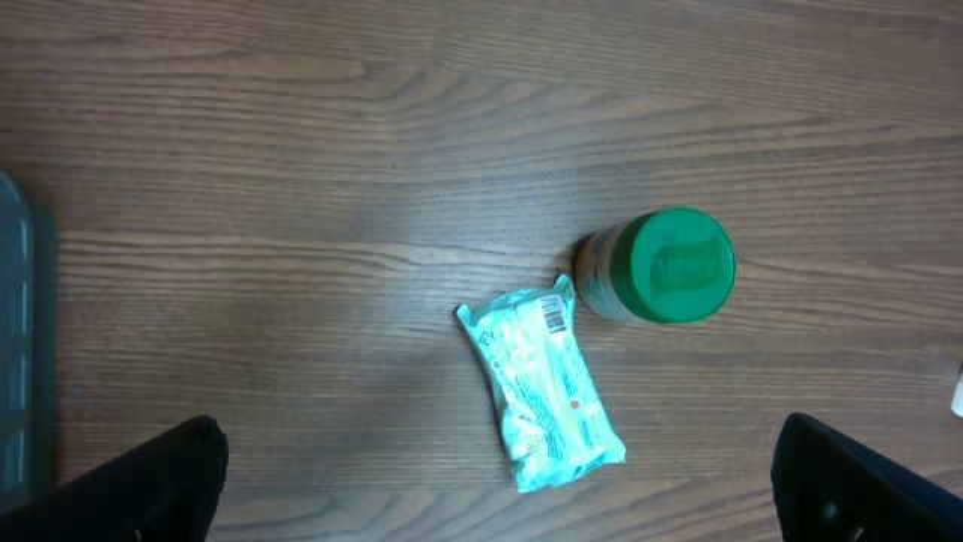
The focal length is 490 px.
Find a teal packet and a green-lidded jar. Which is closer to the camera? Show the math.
Teal packet: at (560, 437), depth: about 30.9 cm
Green-lidded jar: at (653, 264), depth: about 26.7 cm
Comparison: 26.7 < 30.9
Closer: green-lidded jar
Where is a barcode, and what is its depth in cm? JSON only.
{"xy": [549, 301], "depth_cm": 32.0}
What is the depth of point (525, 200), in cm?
34.4
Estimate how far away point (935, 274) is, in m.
0.407
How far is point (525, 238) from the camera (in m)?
0.342
